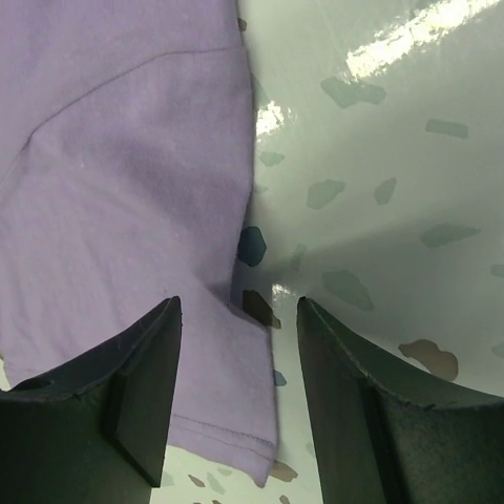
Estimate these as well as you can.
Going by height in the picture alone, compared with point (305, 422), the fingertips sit higher.
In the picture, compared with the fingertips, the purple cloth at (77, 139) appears higher.
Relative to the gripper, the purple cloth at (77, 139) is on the left.
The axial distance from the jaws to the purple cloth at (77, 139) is 6.8 centimetres.
